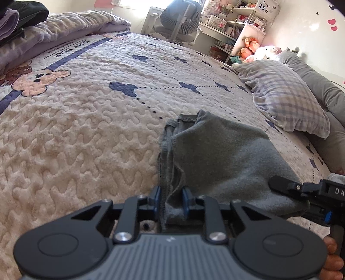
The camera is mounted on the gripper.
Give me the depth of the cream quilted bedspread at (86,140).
about 170 millimeters

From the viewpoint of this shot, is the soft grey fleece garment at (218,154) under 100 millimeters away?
no

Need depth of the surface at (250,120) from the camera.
about 414 millimeters

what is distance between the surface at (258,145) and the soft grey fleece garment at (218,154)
about 85 millimeters

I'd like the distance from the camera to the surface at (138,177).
about 168 millimeters

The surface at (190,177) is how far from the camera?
about 161 millimeters

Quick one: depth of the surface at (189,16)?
about 1129 millimeters

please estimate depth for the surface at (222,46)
about 1840 millimeters

